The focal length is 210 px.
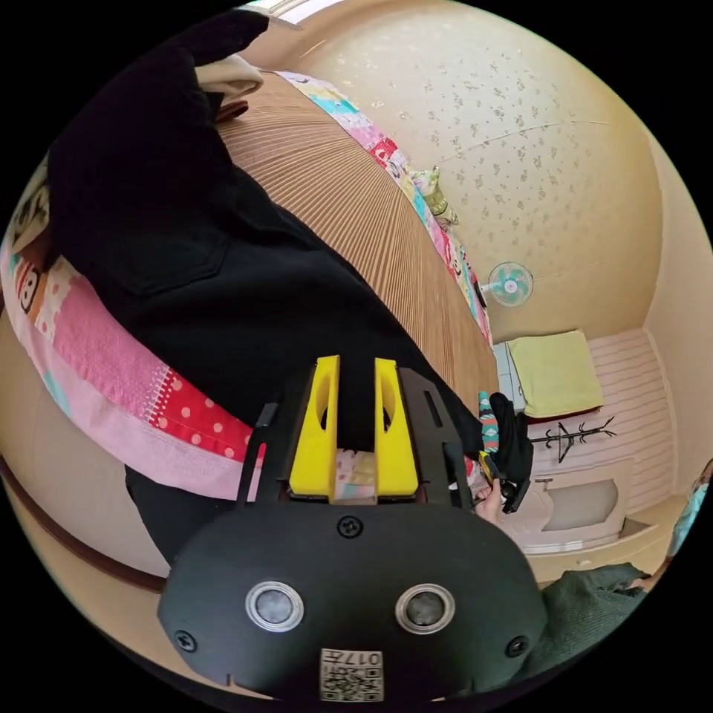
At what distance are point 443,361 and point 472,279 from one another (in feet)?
5.00

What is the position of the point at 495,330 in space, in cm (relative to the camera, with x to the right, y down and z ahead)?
(181.1, -42.9, 240.2)

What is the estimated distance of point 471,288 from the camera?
145.6 centimetres

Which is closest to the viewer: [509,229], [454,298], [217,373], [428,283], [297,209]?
[217,373]

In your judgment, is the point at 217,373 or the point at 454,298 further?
the point at 454,298

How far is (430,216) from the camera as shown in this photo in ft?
3.66

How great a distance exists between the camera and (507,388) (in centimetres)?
218.5

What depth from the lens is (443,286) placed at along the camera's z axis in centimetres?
81.9

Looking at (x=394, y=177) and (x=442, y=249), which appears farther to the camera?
(x=442, y=249)

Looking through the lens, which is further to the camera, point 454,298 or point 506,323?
point 506,323

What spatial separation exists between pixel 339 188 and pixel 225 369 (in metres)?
0.47

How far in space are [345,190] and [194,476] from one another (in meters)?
0.59

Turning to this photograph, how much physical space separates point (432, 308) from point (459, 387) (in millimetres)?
295

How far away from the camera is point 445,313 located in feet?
2.46

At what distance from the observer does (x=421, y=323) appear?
1.791 ft

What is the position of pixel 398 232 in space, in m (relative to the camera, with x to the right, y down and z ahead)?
(0.125, -0.408, 0.571)

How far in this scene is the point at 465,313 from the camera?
1038 millimetres

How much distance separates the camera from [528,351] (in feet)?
7.20

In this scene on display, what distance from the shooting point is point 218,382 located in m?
0.16

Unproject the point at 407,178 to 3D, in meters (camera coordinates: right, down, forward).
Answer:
(0.296, -1.108, 0.947)

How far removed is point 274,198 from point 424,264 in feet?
1.93

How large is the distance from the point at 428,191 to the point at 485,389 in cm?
130.6

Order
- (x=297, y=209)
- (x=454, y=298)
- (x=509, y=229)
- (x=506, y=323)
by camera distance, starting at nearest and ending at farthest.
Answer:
1. (x=297, y=209)
2. (x=454, y=298)
3. (x=509, y=229)
4. (x=506, y=323)
